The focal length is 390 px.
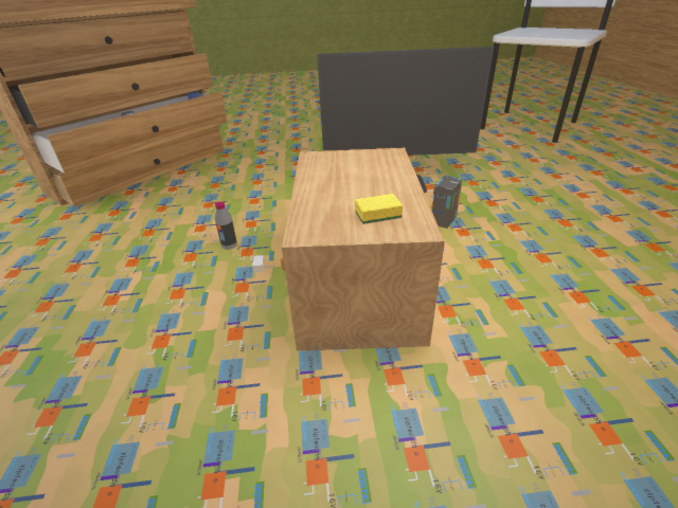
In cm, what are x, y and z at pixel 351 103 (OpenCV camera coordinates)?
(4.5, -55.6, 144.7)

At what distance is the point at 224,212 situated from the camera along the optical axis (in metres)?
1.231

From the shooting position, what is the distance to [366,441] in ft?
2.431

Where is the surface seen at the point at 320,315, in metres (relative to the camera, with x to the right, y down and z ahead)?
(-0.041, 0.136, 0.865)

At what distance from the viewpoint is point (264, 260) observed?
3.983ft

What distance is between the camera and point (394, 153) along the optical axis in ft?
3.741

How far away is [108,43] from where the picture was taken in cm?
150.8

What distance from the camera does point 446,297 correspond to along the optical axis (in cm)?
106.3

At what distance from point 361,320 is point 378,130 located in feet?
2.927

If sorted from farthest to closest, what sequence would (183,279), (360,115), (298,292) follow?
(360,115) > (183,279) > (298,292)

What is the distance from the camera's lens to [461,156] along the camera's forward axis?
74.23 inches

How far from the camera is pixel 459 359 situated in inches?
35.11

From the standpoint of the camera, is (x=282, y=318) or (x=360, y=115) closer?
(x=282, y=318)

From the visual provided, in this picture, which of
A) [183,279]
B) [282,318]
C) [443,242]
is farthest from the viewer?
[183,279]

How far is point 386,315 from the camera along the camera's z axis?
86.8 centimetres

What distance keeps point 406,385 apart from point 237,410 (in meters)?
0.355

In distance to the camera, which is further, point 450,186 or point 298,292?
point 450,186

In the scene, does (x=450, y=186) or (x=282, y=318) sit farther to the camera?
(x=450, y=186)

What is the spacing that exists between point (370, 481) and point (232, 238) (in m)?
0.847

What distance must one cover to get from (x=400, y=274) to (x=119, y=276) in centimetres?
88.6

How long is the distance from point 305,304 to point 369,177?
1.248 ft

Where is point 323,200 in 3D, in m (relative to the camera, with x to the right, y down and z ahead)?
(-0.036, -0.125, 0.916)

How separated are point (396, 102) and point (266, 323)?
94.7cm
